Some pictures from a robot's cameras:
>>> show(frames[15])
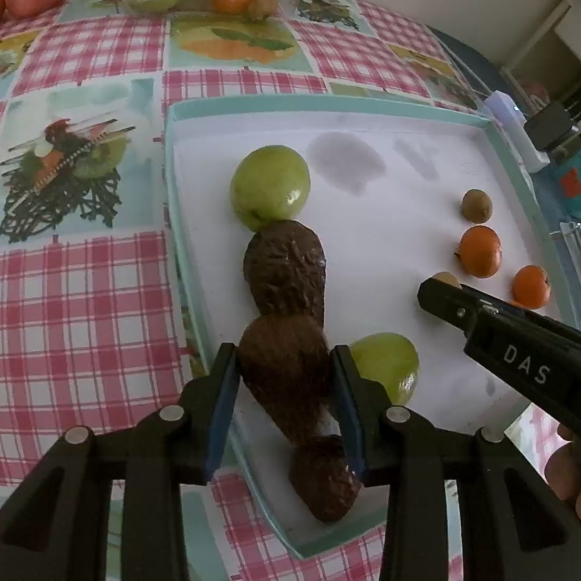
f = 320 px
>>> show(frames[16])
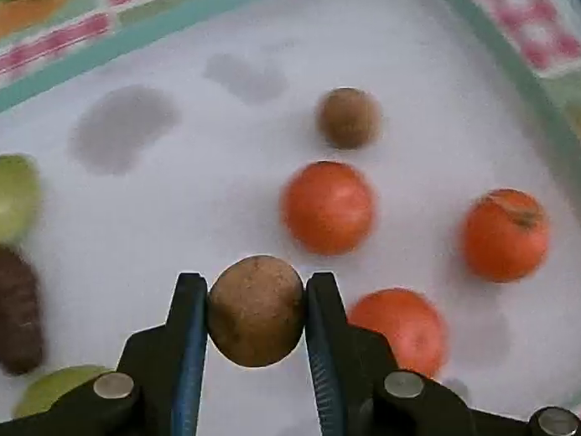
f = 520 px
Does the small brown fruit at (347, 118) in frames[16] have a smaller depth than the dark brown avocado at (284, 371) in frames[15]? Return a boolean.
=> false
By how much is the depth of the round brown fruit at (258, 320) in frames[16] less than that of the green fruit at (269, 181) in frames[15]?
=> 0.033 m
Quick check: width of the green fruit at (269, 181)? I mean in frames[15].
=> 0.041 m
